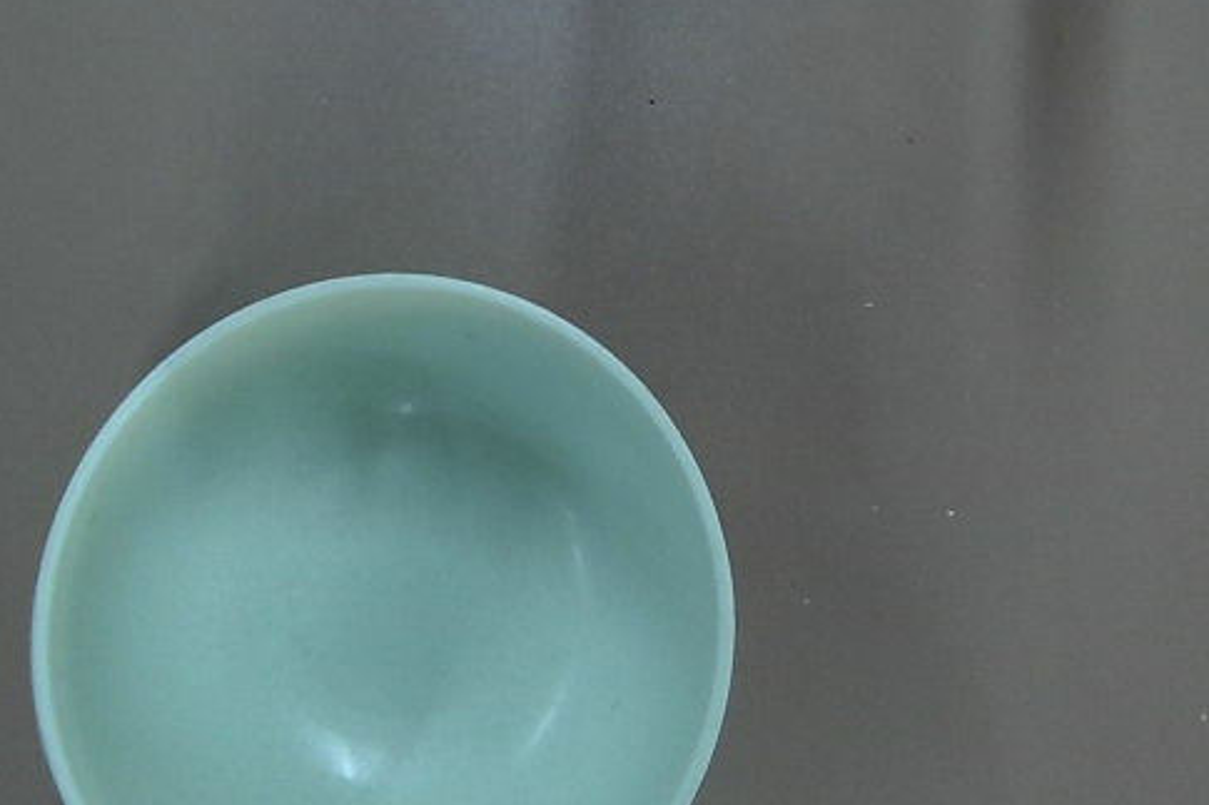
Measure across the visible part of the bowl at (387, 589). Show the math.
True size ≈ 13.3 cm
Opposite edges: (41, 569), (729, 569)
Size in the image = 729 − 41 = 688 px
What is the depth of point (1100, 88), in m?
0.31
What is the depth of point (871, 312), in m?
0.30
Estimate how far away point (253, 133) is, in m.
0.30
